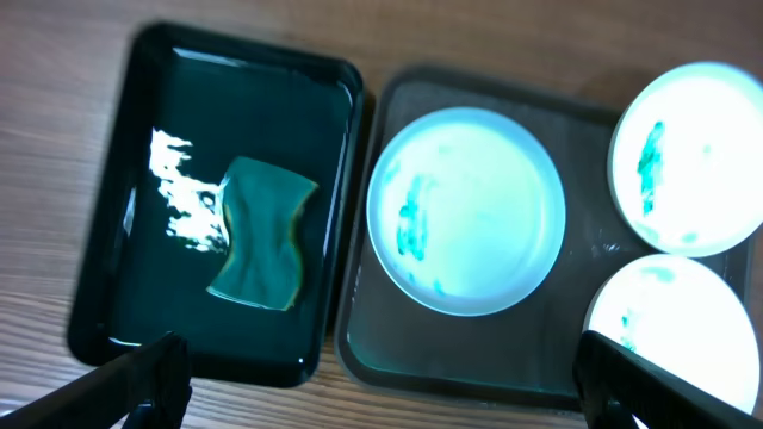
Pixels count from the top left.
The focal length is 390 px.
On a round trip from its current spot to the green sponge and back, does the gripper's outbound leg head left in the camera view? yes
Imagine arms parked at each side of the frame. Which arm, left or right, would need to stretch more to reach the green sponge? right
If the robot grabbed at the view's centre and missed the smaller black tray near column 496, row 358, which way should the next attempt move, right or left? right
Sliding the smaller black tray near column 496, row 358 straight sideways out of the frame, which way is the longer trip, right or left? left
